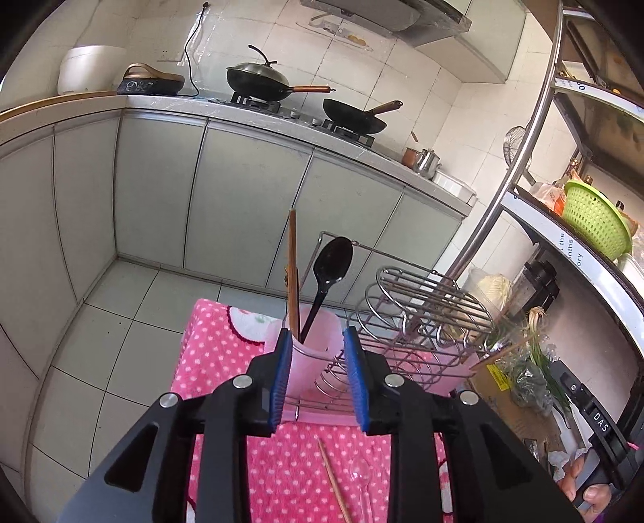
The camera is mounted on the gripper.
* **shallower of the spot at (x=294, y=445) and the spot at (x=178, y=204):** The spot at (x=294, y=445)
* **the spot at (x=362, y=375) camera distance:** 8.3cm
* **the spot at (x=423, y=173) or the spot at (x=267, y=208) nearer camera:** The spot at (x=267, y=208)
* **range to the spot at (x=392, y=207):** 97.1cm
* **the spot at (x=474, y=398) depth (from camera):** 6.2cm
